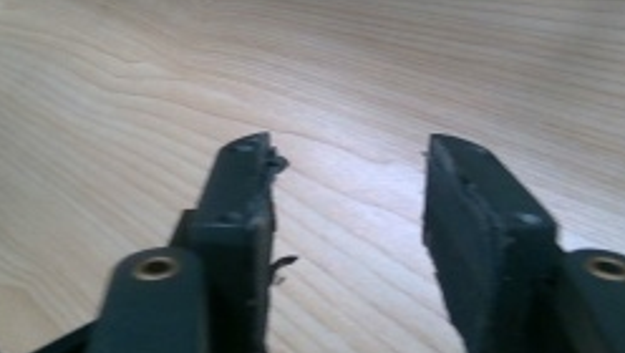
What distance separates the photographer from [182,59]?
26.9 centimetres

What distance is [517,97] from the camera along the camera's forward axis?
0.182m

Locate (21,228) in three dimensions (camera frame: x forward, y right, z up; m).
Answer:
(0.266, -0.142, -0.025)

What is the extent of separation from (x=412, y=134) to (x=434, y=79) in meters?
0.024

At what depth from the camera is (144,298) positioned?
67 millimetres

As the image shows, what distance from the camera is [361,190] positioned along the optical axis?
193 millimetres

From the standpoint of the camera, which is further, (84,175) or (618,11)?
(84,175)

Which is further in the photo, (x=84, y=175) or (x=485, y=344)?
(x=84, y=175)

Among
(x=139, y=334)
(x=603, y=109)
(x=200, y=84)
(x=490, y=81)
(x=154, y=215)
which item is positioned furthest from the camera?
(x=200, y=84)

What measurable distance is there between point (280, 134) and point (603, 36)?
12.0 cm

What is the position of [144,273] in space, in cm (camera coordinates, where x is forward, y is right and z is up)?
(7.2, -2.2, -1.3)

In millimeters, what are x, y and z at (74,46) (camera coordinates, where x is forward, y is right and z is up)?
(320, -142, 77)

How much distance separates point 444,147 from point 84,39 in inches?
11.14

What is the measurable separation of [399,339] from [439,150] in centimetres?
8.7

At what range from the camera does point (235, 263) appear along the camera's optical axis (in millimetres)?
76

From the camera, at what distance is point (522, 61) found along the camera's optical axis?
18.7 cm

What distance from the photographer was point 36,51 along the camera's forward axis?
337 mm

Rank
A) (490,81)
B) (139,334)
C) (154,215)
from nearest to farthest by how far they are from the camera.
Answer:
(139,334) → (490,81) → (154,215)

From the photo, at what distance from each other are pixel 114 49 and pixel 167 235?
0.431 ft

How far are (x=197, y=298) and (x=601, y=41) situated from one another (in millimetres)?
166

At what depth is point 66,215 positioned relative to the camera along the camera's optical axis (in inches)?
10.04

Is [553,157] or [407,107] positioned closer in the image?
[553,157]

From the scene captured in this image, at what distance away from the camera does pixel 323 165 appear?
0.671 ft
